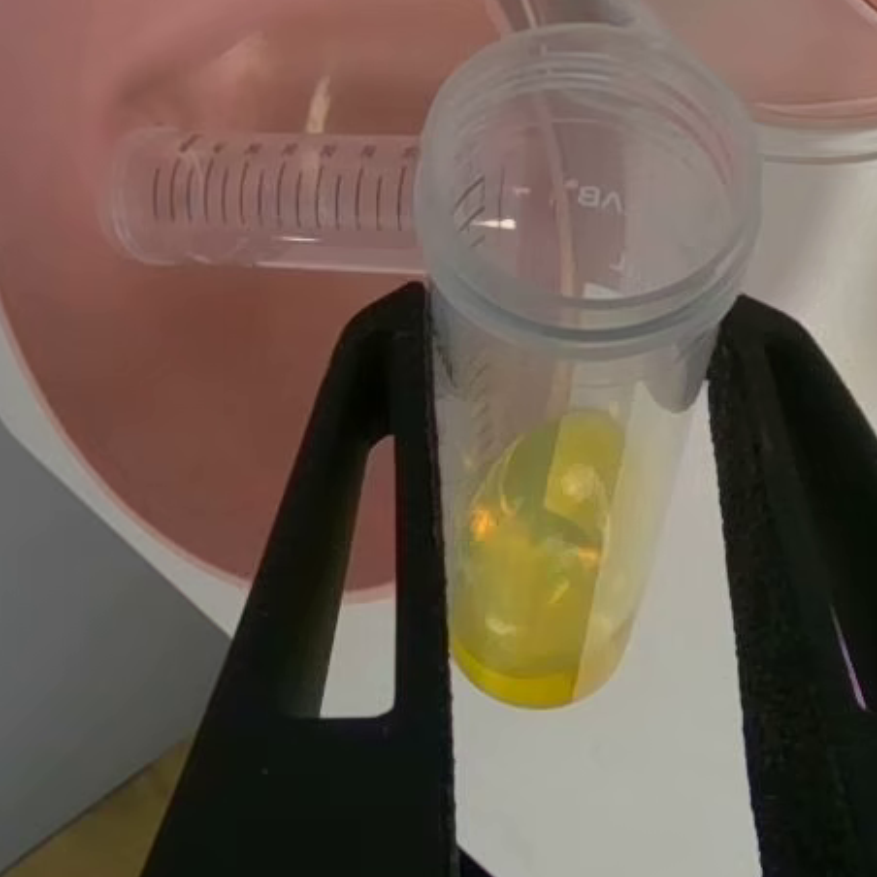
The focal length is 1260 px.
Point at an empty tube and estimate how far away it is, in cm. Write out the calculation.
Location: (262, 196)
Edge pixels: (261, 268), (266, 132)
Size in the image = √((266 − 261)² + (268 − 132)²) = 136 px
Physical size ≈ 2.9 cm
Distance from the camera = focal length × physical size / size in the image = 1260 × 2.9 / 136 = 26.9 cm
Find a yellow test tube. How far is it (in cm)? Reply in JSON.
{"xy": [565, 367], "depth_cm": 11.5}
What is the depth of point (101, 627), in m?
0.633
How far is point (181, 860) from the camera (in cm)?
7.1
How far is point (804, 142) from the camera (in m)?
0.246
